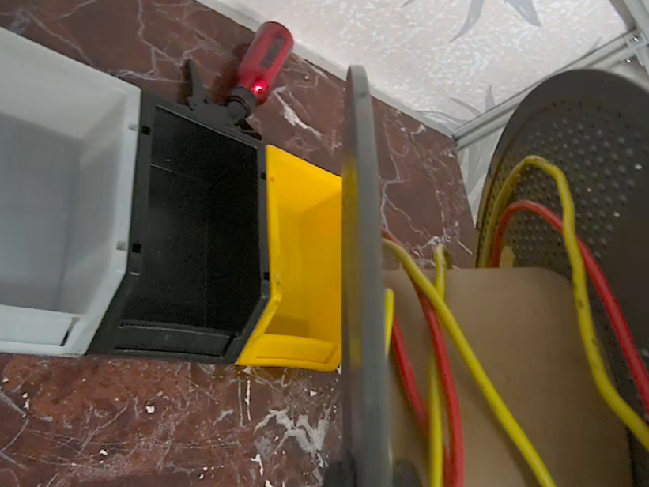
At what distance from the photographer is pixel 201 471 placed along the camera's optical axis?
45.3 cm

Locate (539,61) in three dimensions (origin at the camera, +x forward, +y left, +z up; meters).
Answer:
(0.886, -0.384, 0.303)

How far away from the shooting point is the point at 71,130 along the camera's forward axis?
0.45 m

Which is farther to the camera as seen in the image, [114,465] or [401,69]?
[401,69]

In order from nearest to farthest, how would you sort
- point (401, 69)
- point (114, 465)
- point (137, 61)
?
point (114, 465)
point (137, 61)
point (401, 69)

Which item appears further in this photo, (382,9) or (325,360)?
(382,9)

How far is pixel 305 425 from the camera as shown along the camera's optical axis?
539 mm

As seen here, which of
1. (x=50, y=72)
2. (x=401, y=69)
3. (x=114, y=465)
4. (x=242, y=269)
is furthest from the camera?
(x=401, y=69)

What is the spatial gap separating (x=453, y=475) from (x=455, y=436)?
12mm

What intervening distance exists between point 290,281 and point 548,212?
1.428 feet

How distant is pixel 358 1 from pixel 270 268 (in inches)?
16.59

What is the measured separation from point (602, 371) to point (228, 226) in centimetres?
40.2

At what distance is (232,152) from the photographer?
1.612ft

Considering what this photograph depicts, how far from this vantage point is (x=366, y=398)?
0.238 feet

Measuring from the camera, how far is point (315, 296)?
1.904ft

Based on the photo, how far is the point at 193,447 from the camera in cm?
45.5

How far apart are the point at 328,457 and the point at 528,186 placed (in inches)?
16.92

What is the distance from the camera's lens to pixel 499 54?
33.64 inches

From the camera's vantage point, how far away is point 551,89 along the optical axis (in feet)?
0.53

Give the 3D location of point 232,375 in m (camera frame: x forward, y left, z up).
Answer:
(0.499, 0.079, -0.107)

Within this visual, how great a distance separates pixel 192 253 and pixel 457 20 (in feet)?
1.73

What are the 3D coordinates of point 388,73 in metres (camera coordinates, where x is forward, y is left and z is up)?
(0.861, -0.109, 0.267)
